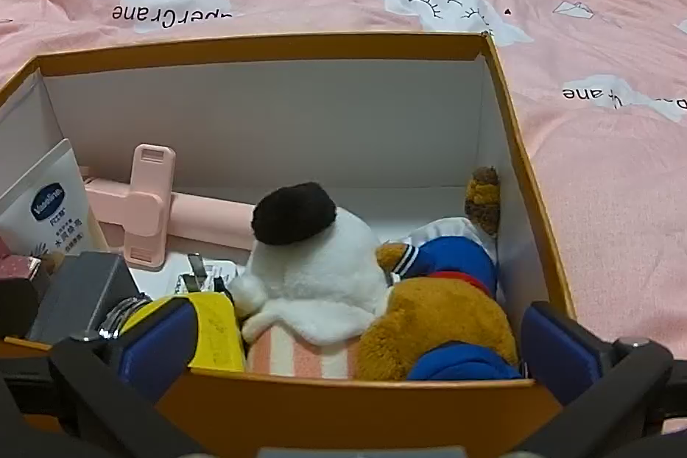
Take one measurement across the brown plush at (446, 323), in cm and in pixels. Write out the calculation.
Real size: about 5.5 cm
Opposite edges: (362, 335), (505, 315)
Apparent size = sqrt((505 - 362)^2 + (335 - 315)^2) = 144 px
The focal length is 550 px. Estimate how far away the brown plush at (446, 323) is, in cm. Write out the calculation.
Distance from the camera = focal length * real size / apparent size = 550 * 5.5 / 144 = 21.0 cm
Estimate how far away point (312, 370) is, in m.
0.199
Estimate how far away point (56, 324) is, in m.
0.196
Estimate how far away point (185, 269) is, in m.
0.320
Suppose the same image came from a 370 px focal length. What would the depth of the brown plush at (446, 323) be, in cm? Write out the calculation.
Distance from the camera = focal length * real size / apparent size = 370 * 5.5 / 144 = 14.1 cm
